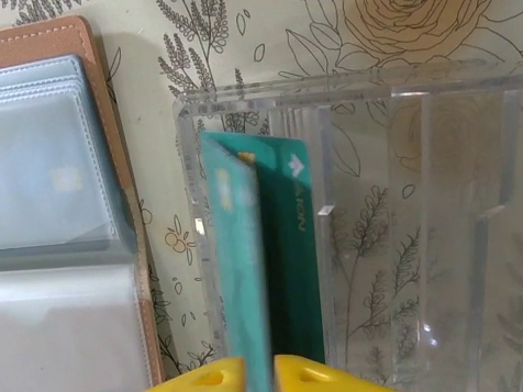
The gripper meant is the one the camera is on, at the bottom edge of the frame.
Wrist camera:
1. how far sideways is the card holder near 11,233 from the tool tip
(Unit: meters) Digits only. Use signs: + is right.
-0.090
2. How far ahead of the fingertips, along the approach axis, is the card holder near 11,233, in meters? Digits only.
0.068
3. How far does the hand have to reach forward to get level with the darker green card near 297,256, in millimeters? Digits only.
18
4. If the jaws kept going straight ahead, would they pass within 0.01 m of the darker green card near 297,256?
no
